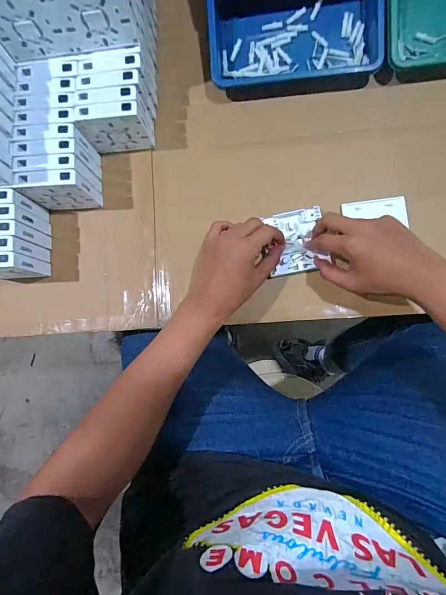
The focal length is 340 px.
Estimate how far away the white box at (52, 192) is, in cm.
48.8
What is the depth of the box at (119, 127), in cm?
49.1
